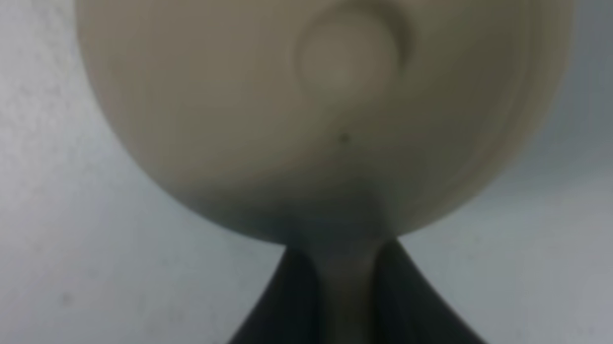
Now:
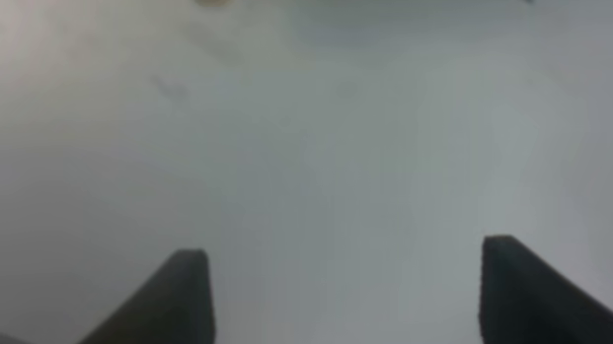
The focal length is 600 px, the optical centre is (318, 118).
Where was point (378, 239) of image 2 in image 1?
out of view
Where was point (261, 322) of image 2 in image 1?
out of view
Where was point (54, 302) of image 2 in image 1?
out of view
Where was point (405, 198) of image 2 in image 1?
out of view
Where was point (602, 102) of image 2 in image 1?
out of view
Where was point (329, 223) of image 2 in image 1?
out of view
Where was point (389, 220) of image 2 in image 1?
out of view
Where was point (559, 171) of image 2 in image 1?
out of view
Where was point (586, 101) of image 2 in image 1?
out of view
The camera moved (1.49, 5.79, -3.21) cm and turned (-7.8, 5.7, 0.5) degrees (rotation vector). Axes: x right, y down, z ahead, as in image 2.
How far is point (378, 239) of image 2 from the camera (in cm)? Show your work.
In image 1: out of view, so can't triangulate
Depth ~ 26.8 cm
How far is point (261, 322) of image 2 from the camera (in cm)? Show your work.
In image 1: out of view, so can't triangulate
Depth ~ 27.6 cm
